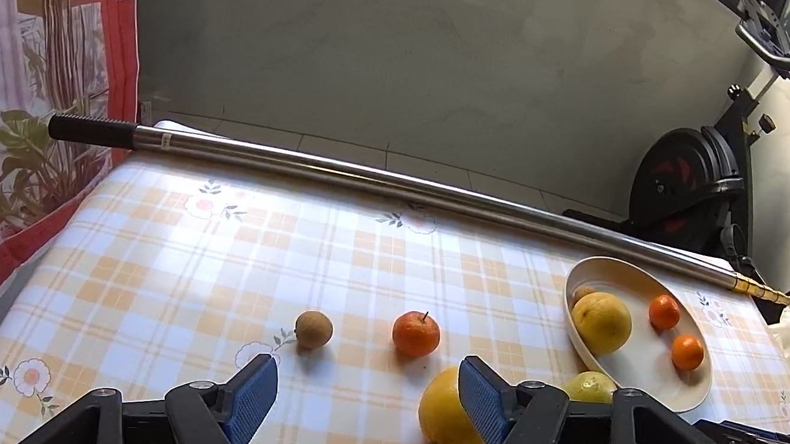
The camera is 267mm above the table.
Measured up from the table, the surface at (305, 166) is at 16mm.
